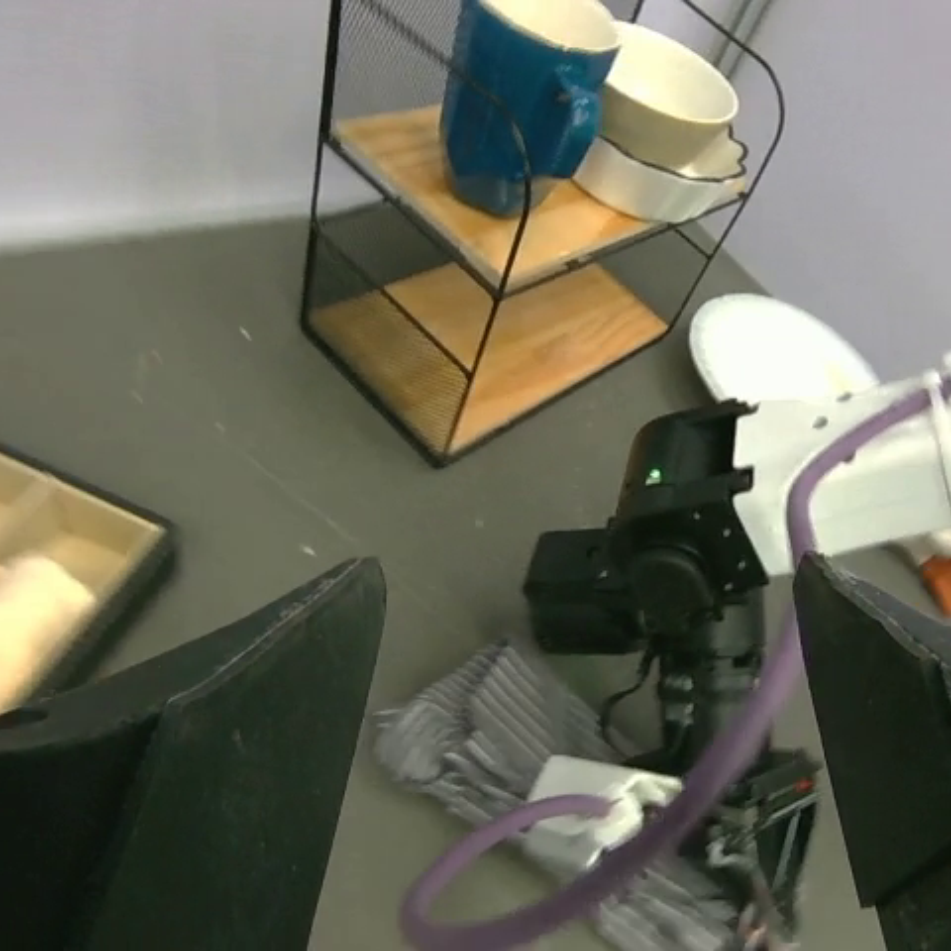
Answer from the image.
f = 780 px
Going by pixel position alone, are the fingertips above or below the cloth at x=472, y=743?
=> In the photo, the fingertips are above the cloth at x=472, y=743.
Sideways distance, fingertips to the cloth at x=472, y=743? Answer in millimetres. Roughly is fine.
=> Something like 63mm left.
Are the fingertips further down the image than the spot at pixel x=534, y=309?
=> Yes.
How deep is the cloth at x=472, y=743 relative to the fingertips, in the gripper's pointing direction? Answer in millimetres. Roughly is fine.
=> 83mm in the pointing direction.
